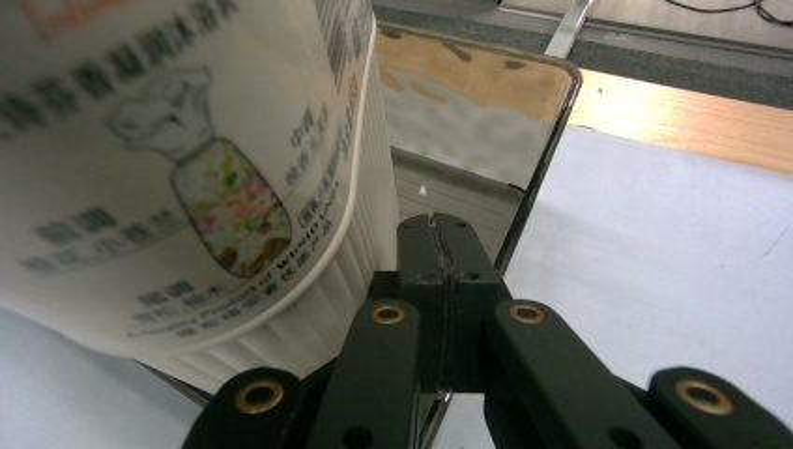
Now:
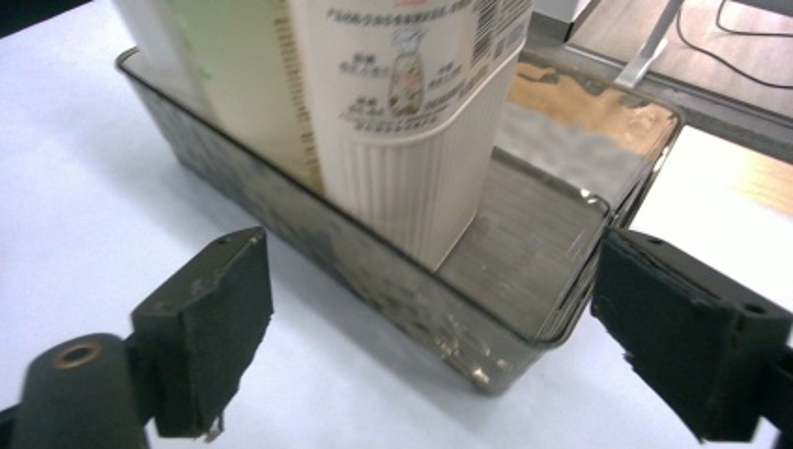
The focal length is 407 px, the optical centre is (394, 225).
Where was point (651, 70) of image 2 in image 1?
[590, 16]
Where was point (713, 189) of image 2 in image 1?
[650, 148]
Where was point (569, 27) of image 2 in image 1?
out of view
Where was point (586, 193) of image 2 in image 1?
[502, 184]
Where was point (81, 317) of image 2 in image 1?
out of view
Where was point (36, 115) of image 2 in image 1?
out of view
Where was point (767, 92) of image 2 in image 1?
[706, 19]
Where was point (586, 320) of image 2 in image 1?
hidden
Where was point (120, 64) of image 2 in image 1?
out of view
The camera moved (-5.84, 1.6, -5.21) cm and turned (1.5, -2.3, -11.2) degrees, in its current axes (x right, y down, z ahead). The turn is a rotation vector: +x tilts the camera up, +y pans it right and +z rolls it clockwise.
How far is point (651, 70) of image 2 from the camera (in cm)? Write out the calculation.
Same point in image 1: (590, 16)
Lens distortion: small
Corrected for the turn = (590, 16) rotated by (-1.5, 2.3, 11.2) degrees = (645, 69)
Shift in x = 645 − 651 = -6 px, too small to triangulate
Depth by eye ≈ 141.3 cm
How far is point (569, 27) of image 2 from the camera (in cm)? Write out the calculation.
Same point in image 1: out of view, so can't triangulate
Depth by eye ≈ 150.7 cm
